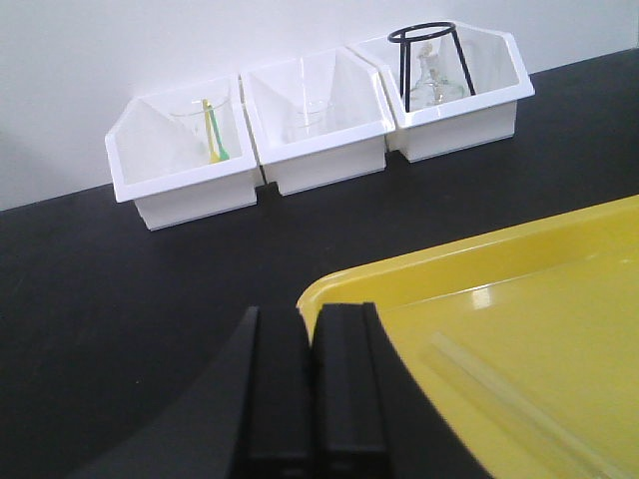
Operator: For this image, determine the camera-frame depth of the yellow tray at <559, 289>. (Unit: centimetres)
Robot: around 35.0cm
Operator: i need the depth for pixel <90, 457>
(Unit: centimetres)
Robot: around 31.0cm
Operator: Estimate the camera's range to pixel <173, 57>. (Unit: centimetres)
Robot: around 69.1cm
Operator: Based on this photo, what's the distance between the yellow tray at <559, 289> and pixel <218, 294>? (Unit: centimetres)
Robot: around 27.2cm
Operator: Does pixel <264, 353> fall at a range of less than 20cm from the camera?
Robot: yes
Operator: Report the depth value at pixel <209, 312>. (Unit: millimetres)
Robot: around 416mm
